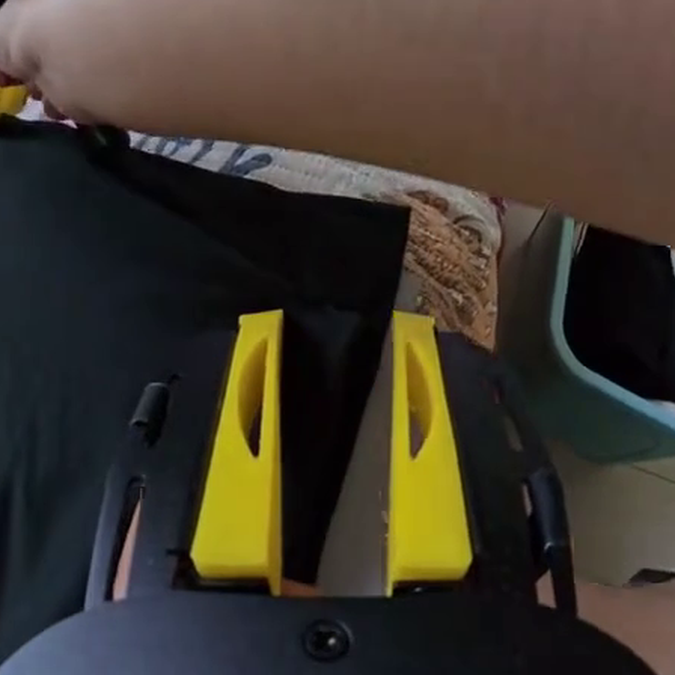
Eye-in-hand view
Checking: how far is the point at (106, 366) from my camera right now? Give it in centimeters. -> 20.0
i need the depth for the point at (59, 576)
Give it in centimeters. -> 16.0
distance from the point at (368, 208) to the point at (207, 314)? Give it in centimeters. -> 13.4
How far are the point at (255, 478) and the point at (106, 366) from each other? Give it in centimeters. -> 16.3
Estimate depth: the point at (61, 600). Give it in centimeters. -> 15.4
